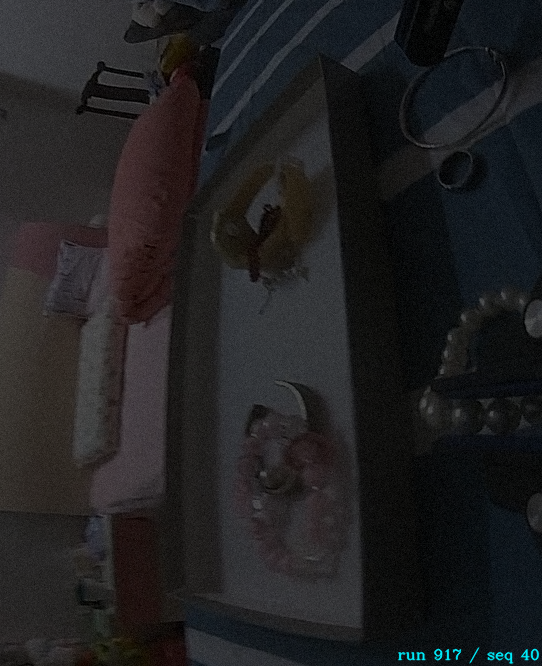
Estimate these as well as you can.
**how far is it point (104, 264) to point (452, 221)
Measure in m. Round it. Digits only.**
2.18

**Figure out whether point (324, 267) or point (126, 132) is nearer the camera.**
point (324, 267)

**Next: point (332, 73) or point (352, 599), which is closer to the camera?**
point (352, 599)

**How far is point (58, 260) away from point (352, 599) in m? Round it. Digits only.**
2.41

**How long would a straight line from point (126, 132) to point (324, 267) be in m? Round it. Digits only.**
3.20

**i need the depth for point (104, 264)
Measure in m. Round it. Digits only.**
2.17

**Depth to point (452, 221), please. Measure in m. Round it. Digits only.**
0.20

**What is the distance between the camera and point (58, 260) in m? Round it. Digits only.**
2.26

